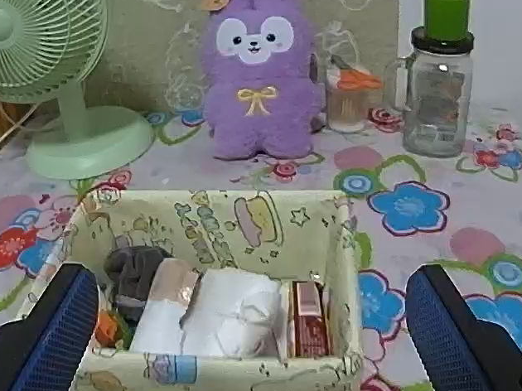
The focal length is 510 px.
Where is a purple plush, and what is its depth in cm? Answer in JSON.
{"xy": [261, 104], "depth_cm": 57.5}
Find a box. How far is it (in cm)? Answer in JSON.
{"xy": [288, 231], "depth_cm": 37.1}
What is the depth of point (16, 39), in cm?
46.4
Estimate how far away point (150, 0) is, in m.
0.672
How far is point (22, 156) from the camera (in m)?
0.653
